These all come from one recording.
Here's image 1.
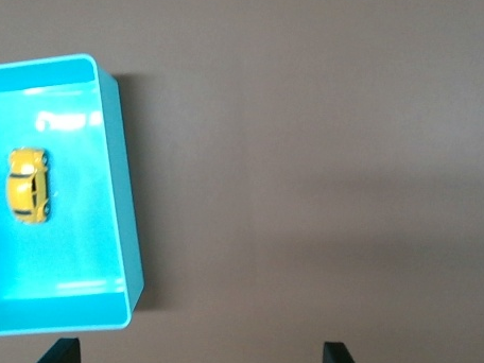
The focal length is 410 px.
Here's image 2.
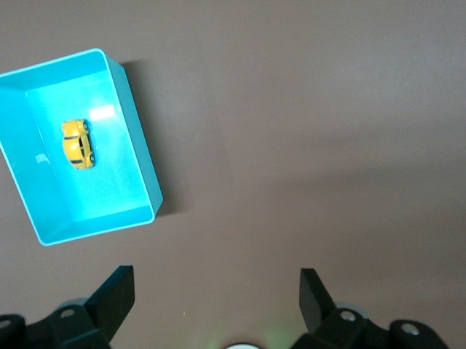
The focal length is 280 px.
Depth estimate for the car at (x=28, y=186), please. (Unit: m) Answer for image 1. 0.545 m.
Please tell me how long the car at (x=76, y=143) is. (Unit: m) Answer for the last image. 0.103 m.
